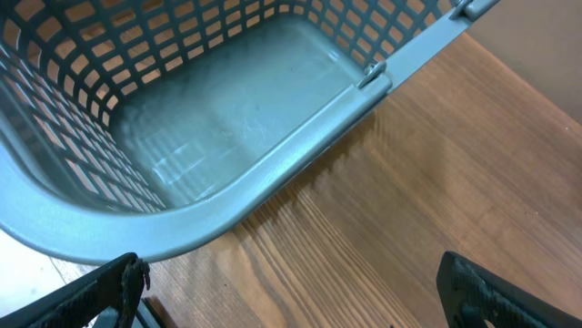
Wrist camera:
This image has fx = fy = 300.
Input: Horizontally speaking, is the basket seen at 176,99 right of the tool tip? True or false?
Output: false
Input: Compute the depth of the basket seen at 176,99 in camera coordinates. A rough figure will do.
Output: 0.42 meters
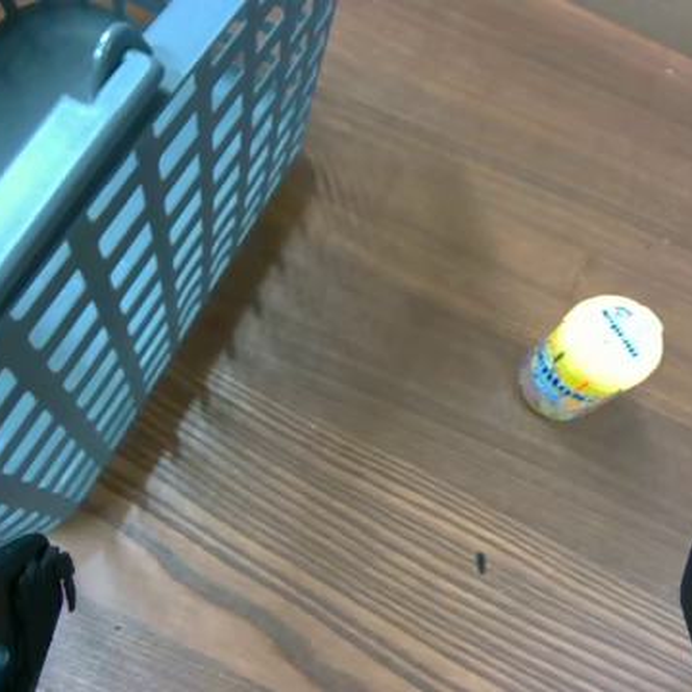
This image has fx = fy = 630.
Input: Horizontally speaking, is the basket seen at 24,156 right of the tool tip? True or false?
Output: false
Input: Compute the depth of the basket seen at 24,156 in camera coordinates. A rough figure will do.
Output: 0.13 meters
